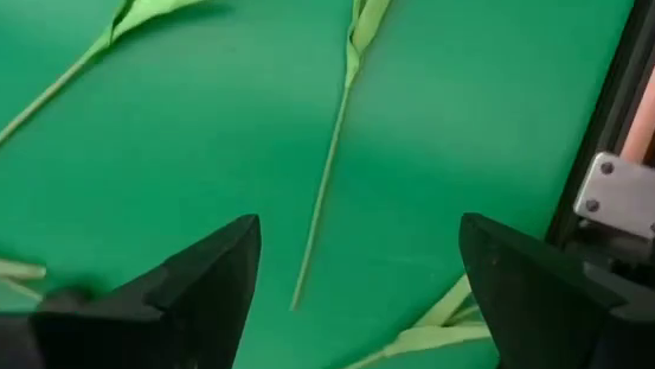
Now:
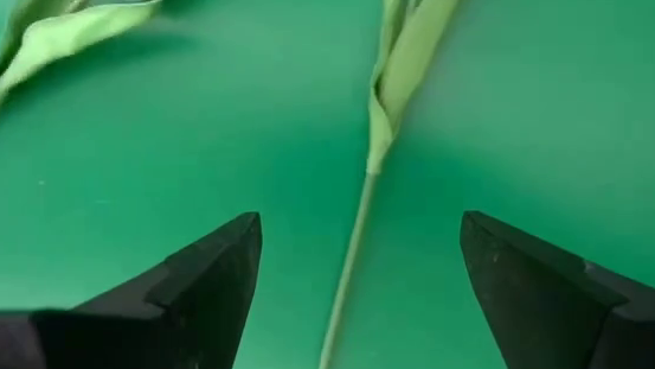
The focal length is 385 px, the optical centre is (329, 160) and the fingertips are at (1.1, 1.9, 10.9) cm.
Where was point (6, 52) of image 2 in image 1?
[122, 10]
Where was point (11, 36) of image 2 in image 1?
[126, 0]
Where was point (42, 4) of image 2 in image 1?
out of view
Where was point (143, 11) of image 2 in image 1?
out of view
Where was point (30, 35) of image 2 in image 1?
out of view
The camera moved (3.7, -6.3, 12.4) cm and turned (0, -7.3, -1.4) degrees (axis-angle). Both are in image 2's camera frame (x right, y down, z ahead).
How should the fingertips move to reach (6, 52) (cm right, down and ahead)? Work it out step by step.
Match in image 1: (122, 10)
Lens distortion: small
Corrected for the turn = (122, 10) rotated by (0, 7.3, 1.4) degrees = (185, 14)
Disparity in x = 185 - 6 = 179 px
Pixels from centre = 185 - 329 = -144 px
Depth = (focal length × move right - pixels from centre × move ahead) / disparity = (385 × 3.7 - (-144) × 12.4) / 179 = (1424.5 - (-1785.6)) / 179 = 3210.1 / 179 = 17.9 cm
Right of the camera ≈ -15.2 cm
Down from the camera ≈ -5.0 cm
From the fingertips = (right, down, depth) - fingertips = (-15.2, -5.0, 17.9) - (1.1, 1.9, 10.9) = (-16.3, -6.9, 7.0) cm
Between the fingers? no
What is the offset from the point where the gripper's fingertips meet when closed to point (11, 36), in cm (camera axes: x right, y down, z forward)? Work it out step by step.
Match in image 1: (126, 0)
Lens distortion: small
Corrected for the turn = (126, 0) rotated by (0, 7.3, 1.4) degrees = (189, 5)
Disparity in x = 189 - 11 = 178 px
Pixels from centre = 189 - 329 = -140 px
Depth = (focal length × move right - pixels from centre × move ahead) / disparity = (385 × 3.7 - (-140) × 12.4) / 178 = (1424.5 - (-1736)) / 178 = 3160.5 / 178 = 17.8 cm
Right of the camera ≈ -14.9 cm
Down from the camera ≈ -5.8 cm
From the fingertips = (right, down, depth) - fingertips = (-14.9, -5.8, 17.8) - (1.1, 1.9, 10.9) = (-16.0, -7.7, 6.9) cm
Between the fingers? no
